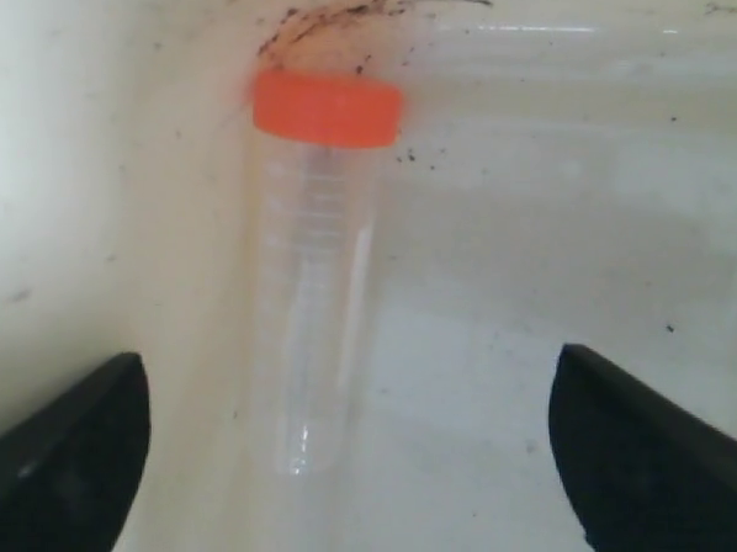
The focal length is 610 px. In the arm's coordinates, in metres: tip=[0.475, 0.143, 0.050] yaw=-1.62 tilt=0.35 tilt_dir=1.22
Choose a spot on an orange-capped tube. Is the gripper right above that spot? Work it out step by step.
Orange-capped tube: at (323, 126)
Going straight down, the gripper lands at: (400, 314)
Offset right in the image: about -0.012 m
Offset up in the image: about 0.050 m
Image right, in the arm's axes = (cos(yaw), sin(yaw)) = (cos(-1.62), sin(-1.62)) = (-0.049, -0.999)
Image up, in the arm's axes = (-sin(yaw), cos(yaw)) = (0.999, -0.049)
Move = offset right * image right + offset up * image up = -0.012 * (-0.049, -0.999) + 0.050 * (0.999, -0.049) = (0.051, 0.010) m
Target = tip + move = (0.475, 0.143) + (0.051, 0.010) = (0.526, 0.153) m
Distance to move = sqrt(0.051^2 + 0.010^2) = 0.052 m
Lined up (within 0.02 m)? 0.052 >= 0.02, so no
